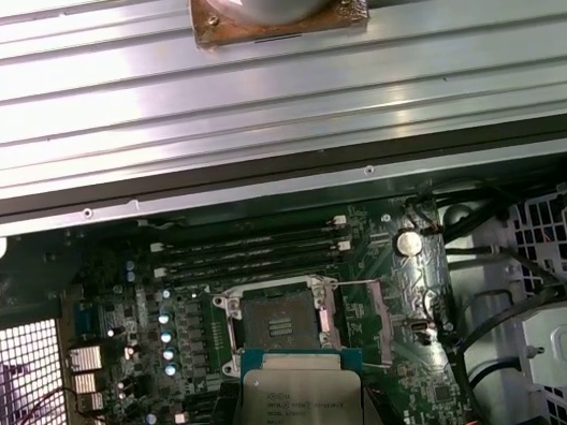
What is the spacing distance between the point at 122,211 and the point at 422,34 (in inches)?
12.78

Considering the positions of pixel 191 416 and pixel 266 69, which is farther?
pixel 266 69

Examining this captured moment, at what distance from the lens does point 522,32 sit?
1.300ft

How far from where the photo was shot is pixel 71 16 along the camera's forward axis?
39.7 cm

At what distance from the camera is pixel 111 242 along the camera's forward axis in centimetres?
34.7

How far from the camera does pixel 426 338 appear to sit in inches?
13.35

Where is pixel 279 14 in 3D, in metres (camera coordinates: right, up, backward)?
(-0.003, 0.169, -0.370)

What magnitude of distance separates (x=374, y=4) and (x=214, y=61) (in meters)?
0.157

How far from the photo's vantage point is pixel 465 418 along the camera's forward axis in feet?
1.089

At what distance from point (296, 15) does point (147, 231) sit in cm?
22.5

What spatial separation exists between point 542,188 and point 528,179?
0.020 metres

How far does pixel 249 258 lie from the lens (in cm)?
34.7

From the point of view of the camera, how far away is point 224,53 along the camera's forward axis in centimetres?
39.4

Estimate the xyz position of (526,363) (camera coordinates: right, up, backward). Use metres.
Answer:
(0.153, -0.095, -0.262)

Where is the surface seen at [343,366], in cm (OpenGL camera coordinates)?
(2.2, -5.7, -15.4)

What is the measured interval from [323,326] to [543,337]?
0.495 feet

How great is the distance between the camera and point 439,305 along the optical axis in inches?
13.53

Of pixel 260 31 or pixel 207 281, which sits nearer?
pixel 207 281

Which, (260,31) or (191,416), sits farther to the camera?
(260,31)

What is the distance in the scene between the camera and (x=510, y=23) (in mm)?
398

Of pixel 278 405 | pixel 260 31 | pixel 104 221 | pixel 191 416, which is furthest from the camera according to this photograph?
pixel 260 31

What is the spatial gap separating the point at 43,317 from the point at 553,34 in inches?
19.27

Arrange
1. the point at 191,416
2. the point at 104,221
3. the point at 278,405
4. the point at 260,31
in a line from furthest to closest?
the point at 260,31 → the point at 191,416 → the point at 104,221 → the point at 278,405
